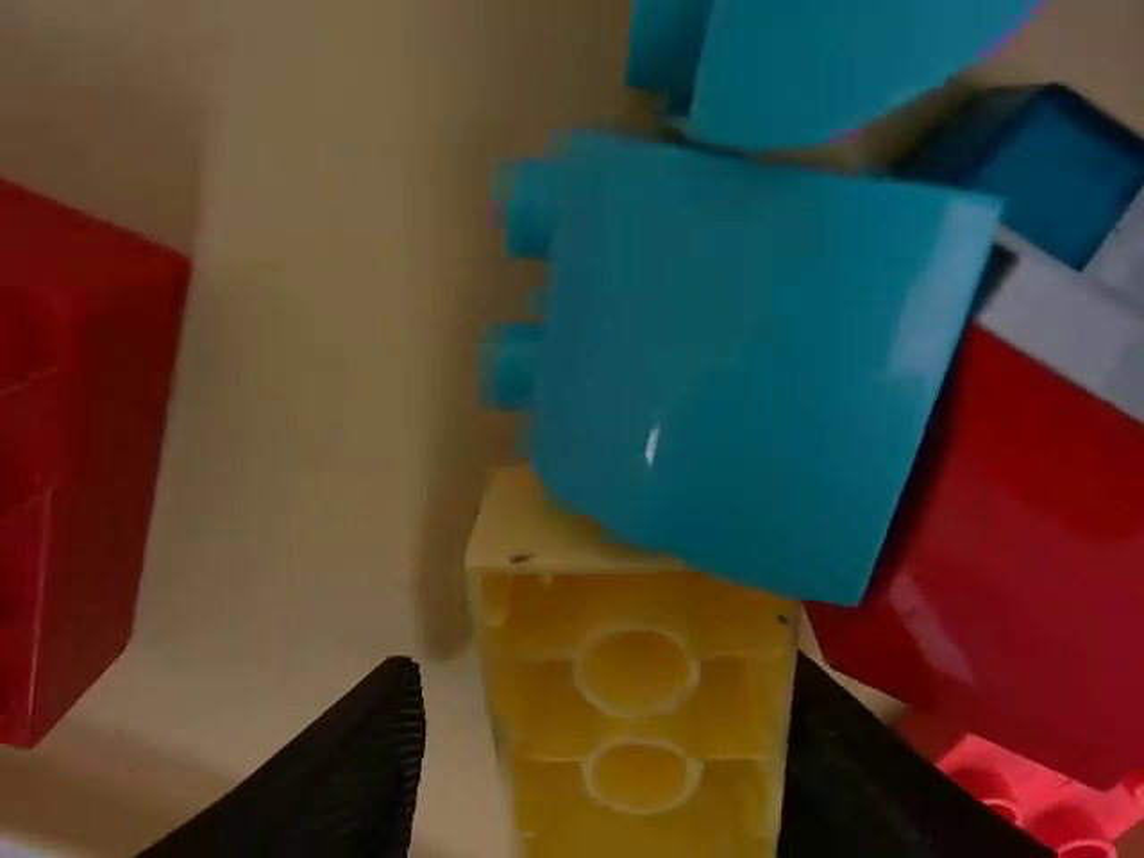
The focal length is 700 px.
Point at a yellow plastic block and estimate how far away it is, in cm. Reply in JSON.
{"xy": [640, 671], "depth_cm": 7.4}
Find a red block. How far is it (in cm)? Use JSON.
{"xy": [93, 295], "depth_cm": 6.8}
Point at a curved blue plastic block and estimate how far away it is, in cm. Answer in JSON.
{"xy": [757, 72], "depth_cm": 4.5}
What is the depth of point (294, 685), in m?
0.111
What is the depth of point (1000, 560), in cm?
6.5
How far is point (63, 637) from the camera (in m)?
0.088
